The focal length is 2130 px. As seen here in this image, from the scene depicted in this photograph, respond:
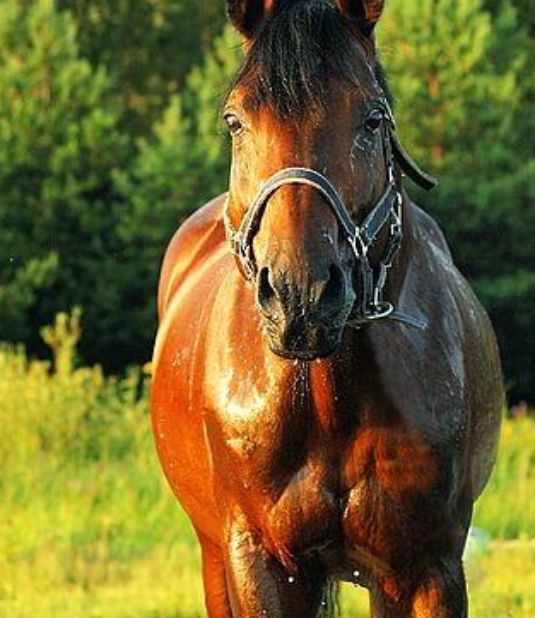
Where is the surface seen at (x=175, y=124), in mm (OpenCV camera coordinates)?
(-1170, -2338, 26997)

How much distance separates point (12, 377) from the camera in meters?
17.1

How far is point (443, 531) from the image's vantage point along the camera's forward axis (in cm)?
618

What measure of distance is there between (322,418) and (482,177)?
864 inches

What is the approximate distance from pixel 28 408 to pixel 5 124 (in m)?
10.2

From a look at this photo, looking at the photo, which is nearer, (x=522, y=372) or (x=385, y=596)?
(x=385, y=596)

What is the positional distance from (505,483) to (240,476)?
910cm

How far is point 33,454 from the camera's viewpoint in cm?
1604

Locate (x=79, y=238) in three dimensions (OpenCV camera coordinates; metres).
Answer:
(-2.37, -0.88, 26.94)

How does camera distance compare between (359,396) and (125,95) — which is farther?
(125,95)

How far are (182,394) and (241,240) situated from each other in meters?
1.93

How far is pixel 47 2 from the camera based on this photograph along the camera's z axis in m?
28.0

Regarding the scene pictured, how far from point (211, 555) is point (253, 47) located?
109 inches

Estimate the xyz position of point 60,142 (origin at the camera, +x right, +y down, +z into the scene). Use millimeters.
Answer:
(-2625, -2104, 27064)

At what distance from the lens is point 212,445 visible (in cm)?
646

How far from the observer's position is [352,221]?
18.4ft

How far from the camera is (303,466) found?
6.09m

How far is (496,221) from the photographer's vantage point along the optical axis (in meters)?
27.8

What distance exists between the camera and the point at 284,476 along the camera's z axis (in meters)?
6.11

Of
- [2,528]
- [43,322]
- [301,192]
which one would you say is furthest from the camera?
[43,322]

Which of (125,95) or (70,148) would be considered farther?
(125,95)

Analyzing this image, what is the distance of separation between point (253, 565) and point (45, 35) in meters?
22.1

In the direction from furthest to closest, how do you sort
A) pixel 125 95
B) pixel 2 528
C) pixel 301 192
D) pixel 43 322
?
pixel 125 95 → pixel 43 322 → pixel 2 528 → pixel 301 192
